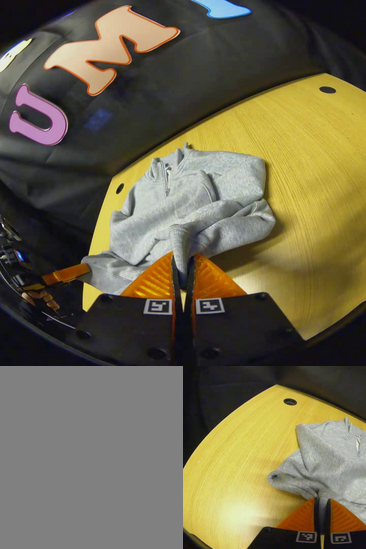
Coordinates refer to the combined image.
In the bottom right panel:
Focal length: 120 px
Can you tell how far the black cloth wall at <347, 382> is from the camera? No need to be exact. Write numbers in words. Twenty-seven centimetres
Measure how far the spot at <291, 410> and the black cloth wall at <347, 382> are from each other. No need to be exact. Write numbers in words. Twenty-three centimetres
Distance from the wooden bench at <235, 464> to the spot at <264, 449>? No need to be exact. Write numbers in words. Eight centimetres
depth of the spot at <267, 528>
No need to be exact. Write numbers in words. Eight centimetres
